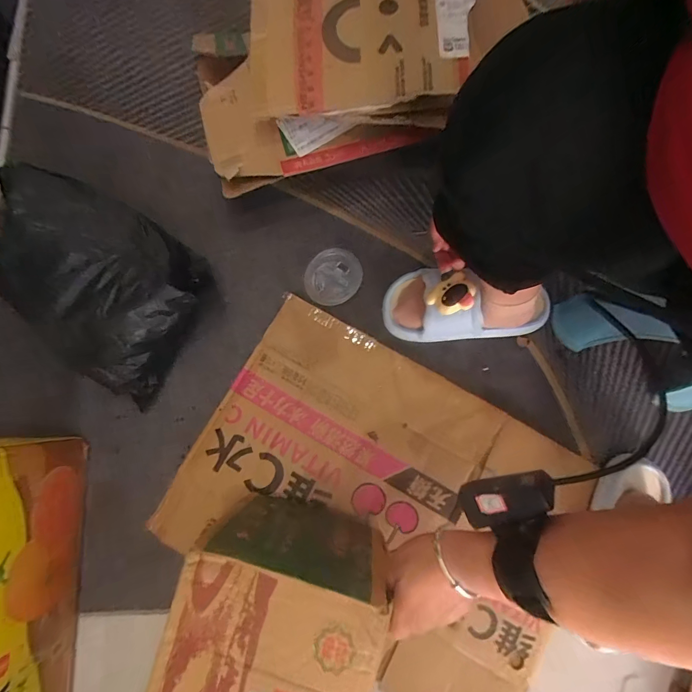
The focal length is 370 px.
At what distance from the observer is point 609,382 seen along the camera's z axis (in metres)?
0.590

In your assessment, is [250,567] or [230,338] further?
[230,338]

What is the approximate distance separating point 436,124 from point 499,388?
0.400 meters

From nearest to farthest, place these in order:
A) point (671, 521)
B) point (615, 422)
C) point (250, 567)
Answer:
point (671, 521) → point (250, 567) → point (615, 422)

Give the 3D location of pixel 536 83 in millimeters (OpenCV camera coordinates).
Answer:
(140, -194, 274)

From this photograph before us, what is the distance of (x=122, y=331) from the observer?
0.488 m

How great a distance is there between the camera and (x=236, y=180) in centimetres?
54.0

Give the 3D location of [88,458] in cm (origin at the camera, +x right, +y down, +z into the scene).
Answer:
(-38.6, 16.9, 55.2)

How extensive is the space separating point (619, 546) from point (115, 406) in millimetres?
607

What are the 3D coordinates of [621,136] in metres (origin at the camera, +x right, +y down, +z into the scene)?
(0.214, -0.163, 0.290)

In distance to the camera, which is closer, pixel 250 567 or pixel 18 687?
pixel 250 567

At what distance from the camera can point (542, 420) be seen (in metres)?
0.579

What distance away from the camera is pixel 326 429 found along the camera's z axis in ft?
1.833

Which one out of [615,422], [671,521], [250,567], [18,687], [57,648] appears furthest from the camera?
[615,422]

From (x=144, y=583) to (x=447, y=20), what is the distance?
0.871 m

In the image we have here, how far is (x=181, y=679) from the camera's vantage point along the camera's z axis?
323 mm

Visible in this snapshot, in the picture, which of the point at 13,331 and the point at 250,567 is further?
the point at 13,331

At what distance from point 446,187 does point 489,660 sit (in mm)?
600

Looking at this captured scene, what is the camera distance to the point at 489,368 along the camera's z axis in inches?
23.30

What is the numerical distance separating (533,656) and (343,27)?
2.867 feet

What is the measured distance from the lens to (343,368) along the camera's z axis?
0.579 meters

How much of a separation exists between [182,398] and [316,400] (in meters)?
0.204

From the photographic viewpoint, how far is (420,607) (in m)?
0.333
